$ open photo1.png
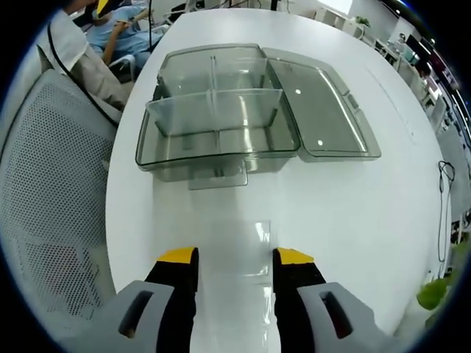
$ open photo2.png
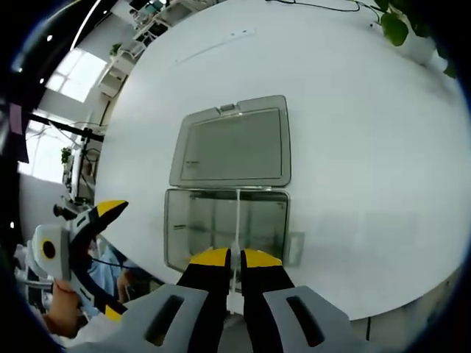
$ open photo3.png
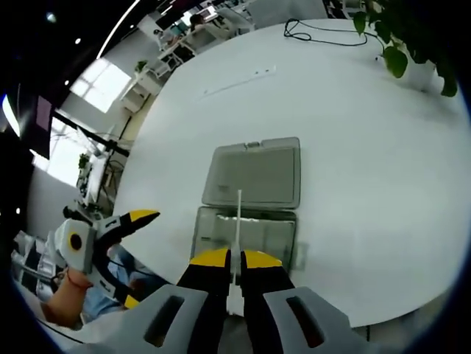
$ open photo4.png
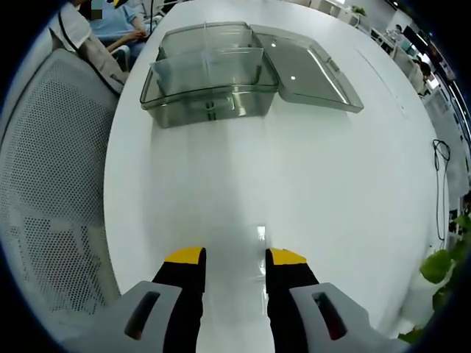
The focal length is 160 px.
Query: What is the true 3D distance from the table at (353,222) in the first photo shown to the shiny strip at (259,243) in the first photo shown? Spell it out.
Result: four inches
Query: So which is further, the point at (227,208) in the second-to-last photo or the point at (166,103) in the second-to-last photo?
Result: the point at (166,103) in the second-to-last photo
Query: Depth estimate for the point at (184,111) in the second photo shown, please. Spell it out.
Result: eleven inches
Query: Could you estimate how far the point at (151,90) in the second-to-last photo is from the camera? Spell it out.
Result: one hundred seventeen inches
